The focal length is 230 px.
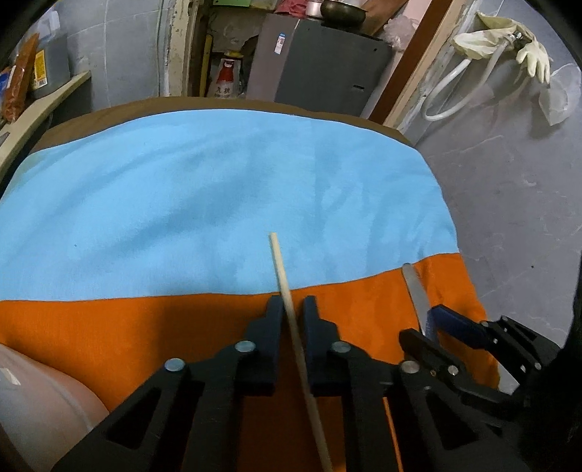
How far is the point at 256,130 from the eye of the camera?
0.539 ft

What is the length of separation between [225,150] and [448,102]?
808 mm

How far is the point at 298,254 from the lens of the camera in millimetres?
138

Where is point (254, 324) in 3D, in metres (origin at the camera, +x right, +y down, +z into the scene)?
(-0.016, 0.039, 0.094)

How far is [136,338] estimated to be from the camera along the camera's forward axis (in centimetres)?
8.4

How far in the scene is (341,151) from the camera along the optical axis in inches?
7.41

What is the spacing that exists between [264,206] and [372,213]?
8.6 cm

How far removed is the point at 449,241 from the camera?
0.199 meters

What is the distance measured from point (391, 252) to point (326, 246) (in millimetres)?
57

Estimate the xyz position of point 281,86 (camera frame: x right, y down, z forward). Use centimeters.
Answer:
(-3.8, -62.7, 80.2)

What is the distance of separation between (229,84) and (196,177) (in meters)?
1.418

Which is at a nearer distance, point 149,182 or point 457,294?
point 149,182

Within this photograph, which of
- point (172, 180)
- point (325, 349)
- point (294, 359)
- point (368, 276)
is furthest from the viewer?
point (368, 276)

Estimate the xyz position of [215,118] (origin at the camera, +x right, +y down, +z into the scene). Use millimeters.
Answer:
(-59, -93, 156)

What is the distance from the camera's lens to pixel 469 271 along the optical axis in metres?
0.563

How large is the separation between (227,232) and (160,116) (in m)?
0.119

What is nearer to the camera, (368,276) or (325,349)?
(325,349)

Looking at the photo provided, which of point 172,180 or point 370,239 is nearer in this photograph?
point 172,180

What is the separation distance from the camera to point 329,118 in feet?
0.681

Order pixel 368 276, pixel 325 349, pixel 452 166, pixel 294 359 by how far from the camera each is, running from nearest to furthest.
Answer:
pixel 325 349 < pixel 294 359 < pixel 368 276 < pixel 452 166

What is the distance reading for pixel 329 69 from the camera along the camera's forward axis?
2.519 feet

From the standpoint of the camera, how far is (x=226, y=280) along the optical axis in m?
0.117

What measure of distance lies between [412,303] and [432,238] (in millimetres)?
76
